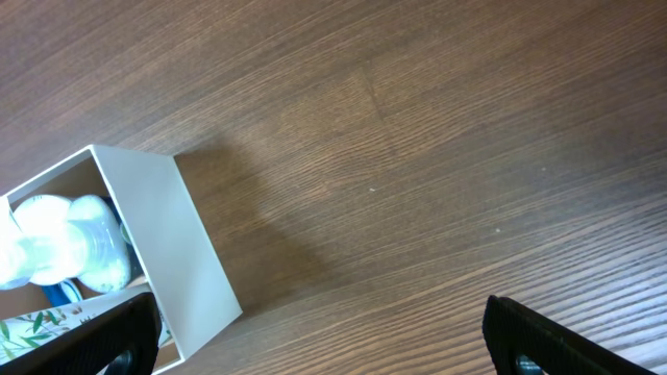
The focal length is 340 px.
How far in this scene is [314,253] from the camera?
0.337 meters

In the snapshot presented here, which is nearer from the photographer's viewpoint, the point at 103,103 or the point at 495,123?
the point at 495,123

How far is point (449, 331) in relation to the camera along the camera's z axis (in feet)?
1.029

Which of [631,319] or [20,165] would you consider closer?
[631,319]

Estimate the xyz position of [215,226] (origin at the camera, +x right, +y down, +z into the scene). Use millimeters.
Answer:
(-121, 43, 356)

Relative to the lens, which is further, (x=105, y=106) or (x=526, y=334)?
(x=105, y=106)

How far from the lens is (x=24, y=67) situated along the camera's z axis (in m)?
0.403

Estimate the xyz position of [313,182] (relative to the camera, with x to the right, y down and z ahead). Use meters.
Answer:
(-0.017, -0.003, 0.338)

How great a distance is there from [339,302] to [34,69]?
447 millimetres

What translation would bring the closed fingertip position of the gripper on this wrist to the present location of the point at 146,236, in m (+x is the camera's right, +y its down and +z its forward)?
(-0.149, 0.006, 0.177)

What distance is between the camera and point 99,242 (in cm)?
25.2

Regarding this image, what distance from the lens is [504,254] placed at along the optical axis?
1.004 feet

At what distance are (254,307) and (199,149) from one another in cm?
17.6

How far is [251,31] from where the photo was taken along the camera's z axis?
35.2cm

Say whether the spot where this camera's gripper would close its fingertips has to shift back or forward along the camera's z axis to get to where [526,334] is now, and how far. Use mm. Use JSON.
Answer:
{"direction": "back", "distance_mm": 18}

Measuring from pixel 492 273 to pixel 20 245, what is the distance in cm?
35.6

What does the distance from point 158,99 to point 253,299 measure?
24.0 centimetres

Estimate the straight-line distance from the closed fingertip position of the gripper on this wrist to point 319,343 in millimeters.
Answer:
269

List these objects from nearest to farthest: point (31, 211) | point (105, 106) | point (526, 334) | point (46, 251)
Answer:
point (526, 334), point (46, 251), point (31, 211), point (105, 106)

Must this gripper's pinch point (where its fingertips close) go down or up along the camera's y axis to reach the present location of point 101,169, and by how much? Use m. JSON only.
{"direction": "up", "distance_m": 0.048}

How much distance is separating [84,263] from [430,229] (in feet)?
0.929

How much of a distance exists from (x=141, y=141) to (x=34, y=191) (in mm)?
109

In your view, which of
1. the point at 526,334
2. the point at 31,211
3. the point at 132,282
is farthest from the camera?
the point at 31,211

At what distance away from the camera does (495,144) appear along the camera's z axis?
309 millimetres

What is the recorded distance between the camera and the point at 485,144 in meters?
0.310

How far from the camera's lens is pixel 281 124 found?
34.5cm

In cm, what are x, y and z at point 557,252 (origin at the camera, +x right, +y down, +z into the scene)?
(20.2, 5.9, 29.9)
